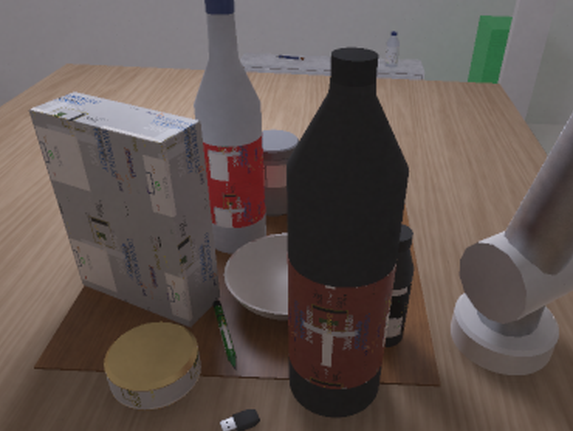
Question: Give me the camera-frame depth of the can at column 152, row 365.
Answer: 0.474 m.

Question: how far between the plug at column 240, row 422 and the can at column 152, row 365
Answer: 0.096 m.

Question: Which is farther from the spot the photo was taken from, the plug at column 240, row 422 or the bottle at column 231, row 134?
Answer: The bottle.

